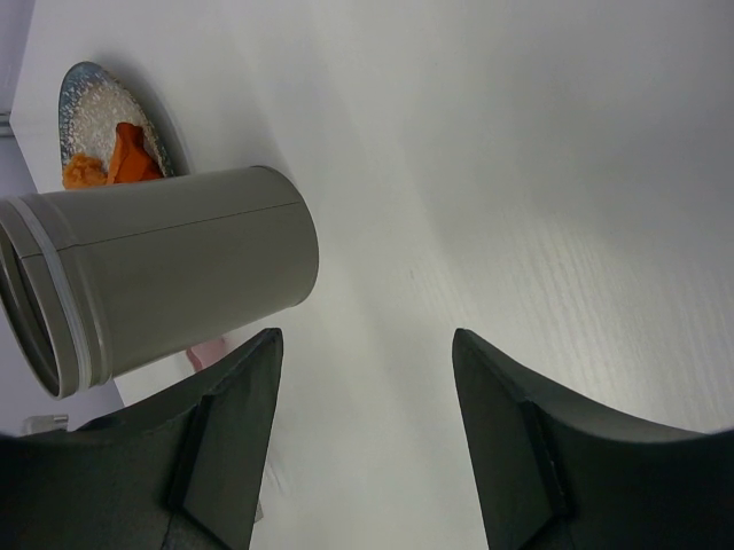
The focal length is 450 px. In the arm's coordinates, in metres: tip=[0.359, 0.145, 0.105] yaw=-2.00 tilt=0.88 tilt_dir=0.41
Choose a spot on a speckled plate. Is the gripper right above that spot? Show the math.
Speckled plate: at (95, 102)
Spot straight below the gripper: (500, 272)
Offset right in the picture ≈ -0.432 m
Offset up in the picture ≈ 0.096 m
Picture right, in the arm's axes = (cos(yaw), sin(yaw)) = (cos(-2.00), sin(-2.00)) = (-0.416, -0.909)
Picture up, in the arm's axes = (-sin(yaw), cos(yaw)) = (0.909, -0.416)
Move = offset right * picture right + offset up * picture up = -0.432 * (-0.416, -0.909) + 0.096 * (0.909, -0.416) = (0.267, 0.353) m
New position = tip + move = (0.359, 0.145) + (0.267, 0.353) = (0.626, 0.498) m
Length of the move = sqrt(0.267^2 + 0.353^2) = 0.443 m
Lined up (within 0.02 m)? 0.443 >= 0.02, so no
